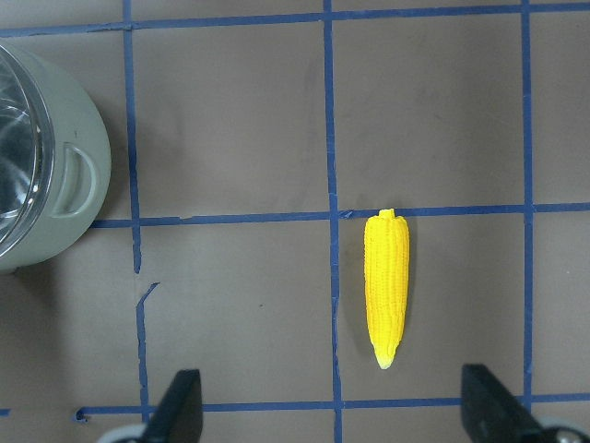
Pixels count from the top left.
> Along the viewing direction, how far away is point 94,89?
That's 519 mm.
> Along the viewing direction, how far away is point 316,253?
That's 526 mm.
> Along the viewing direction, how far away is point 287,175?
That's 521 mm.
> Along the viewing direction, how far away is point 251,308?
That's 531 mm.
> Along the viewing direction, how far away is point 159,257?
That's 530 mm.
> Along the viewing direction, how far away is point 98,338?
That's 537 mm.
